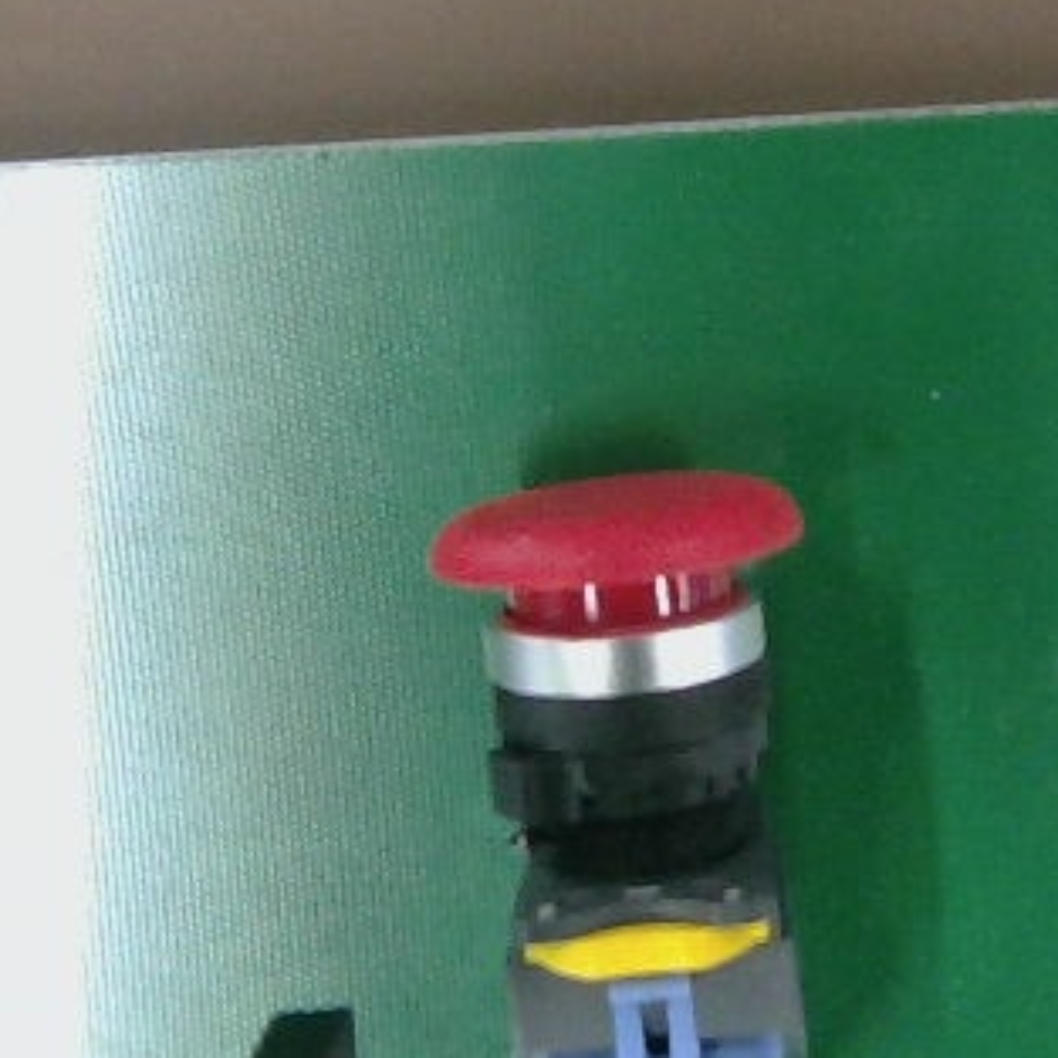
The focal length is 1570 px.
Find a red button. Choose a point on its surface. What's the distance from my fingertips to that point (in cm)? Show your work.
Where the fingertips would meet: at (818, 1036), depth ≈ 16.0 cm
Red button: at (616, 552), depth ≈ 16.4 cm
Ahead = object depth - fingertip depth = 16.4 - 16.0 = 0.4 cm
Right of the fingertips ≈ -2.1 cm
Down from the fingertips ≈ -4.9 cm
Straight-line distance = √(ahead² + right² + down²) = √(0.4² + (-2.1)² + (-4.9)²) = 5.3 cm
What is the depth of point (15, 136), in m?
0.247
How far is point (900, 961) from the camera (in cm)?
19.1
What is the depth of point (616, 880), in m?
0.168
